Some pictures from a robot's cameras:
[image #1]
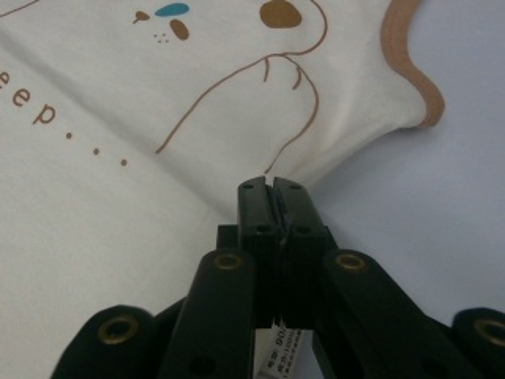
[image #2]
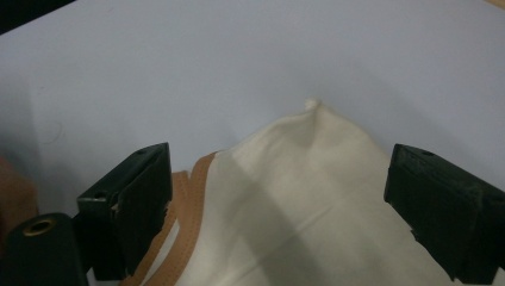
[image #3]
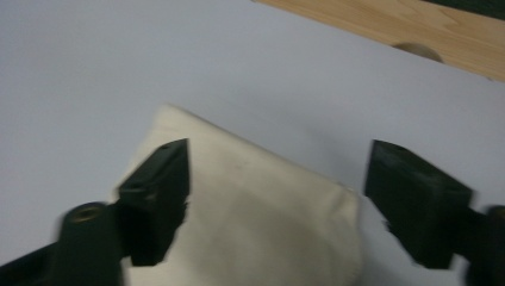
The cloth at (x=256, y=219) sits 14.8 centimetres from the camera.
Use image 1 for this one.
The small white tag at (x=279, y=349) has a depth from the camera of 8.6 centimetres.
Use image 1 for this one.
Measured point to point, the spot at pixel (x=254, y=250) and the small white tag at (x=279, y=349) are 2.9 centimetres apart.
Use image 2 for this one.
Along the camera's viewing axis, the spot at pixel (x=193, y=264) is 13.2 centimetres out.
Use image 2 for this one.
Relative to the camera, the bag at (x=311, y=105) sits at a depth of 16.8 centimetres.
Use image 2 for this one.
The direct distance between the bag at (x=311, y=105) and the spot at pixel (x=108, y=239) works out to 13.7 centimetres.
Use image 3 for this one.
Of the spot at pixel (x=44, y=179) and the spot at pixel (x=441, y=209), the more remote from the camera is the spot at pixel (x=44, y=179).
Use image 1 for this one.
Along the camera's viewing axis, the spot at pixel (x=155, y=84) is 14.6 centimetres out.
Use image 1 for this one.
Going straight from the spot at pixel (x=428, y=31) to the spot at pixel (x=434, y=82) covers 3.4 centimetres.
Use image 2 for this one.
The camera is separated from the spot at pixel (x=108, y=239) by 6.2 centimetres.
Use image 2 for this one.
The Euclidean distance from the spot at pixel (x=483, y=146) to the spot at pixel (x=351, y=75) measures 8.3 centimetres.
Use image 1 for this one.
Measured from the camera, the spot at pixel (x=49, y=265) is 9.2 centimetres away.
